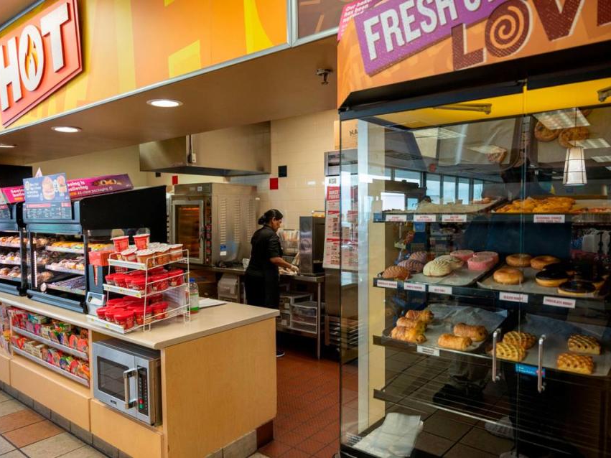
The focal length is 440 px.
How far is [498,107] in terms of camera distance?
1.88 meters

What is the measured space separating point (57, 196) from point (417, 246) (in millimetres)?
2733

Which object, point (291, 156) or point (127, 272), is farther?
point (291, 156)

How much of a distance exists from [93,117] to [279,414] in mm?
2912

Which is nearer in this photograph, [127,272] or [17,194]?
[127,272]

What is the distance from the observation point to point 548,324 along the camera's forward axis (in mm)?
1878

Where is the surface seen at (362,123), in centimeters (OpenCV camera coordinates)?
(26, -49, 202)

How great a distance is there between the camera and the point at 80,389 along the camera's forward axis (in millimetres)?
3137

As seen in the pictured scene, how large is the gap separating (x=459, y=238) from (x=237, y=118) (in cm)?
230

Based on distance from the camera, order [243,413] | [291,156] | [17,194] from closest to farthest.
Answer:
1. [243,413]
2. [17,194]
3. [291,156]

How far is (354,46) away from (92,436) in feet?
10.2

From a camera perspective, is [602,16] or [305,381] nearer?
[602,16]

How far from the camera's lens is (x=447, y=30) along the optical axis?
4.56 ft

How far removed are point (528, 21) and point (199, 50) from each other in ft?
6.03

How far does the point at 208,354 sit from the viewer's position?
2693 mm

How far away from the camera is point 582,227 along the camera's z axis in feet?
6.04

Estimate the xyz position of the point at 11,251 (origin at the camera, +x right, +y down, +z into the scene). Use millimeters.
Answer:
(-3094, 238, 4572)

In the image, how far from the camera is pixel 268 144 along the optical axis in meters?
6.46

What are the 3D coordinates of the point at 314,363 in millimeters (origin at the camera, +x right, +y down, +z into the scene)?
(96, 1514, 4919)

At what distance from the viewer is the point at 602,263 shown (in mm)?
1745

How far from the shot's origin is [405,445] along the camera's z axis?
2050 mm

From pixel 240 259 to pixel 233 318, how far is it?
11.4ft

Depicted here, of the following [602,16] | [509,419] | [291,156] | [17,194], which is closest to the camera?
[602,16]
